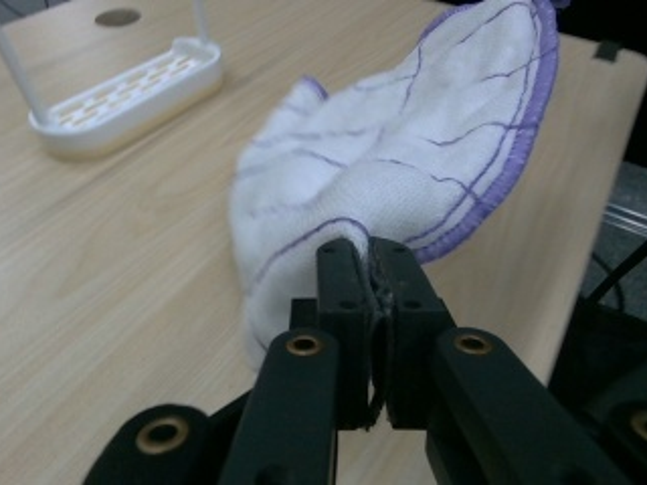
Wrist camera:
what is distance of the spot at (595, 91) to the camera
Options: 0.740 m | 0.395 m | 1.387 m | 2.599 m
0.395 m
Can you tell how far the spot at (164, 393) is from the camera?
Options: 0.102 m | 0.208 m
0.208 m
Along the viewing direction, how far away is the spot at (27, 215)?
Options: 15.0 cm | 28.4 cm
28.4 cm
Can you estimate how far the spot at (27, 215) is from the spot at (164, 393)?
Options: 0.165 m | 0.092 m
0.165 m
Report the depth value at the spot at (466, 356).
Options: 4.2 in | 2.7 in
2.7 in
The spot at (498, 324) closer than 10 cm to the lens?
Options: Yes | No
No
